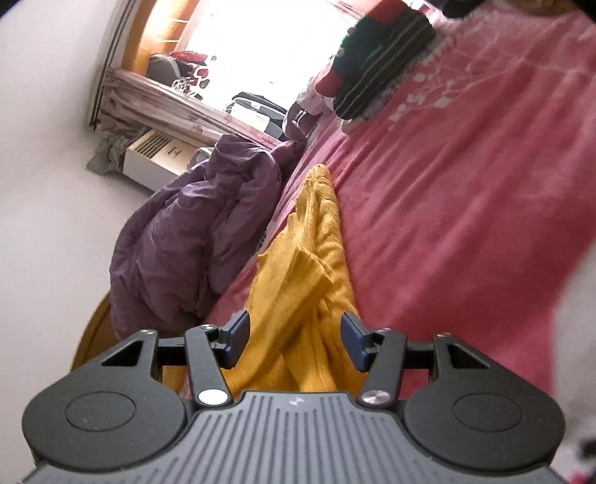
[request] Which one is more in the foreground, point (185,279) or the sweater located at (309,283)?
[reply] The sweater located at (309,283)
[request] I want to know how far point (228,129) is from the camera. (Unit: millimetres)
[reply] 2191 millimetres
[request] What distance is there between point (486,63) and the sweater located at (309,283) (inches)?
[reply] 10.0 inches
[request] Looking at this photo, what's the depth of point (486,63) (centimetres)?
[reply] 15.8 centimetres
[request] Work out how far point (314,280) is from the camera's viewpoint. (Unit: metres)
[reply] 0.205 metres
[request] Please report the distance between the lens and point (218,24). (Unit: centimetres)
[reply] 255.6 centimetres
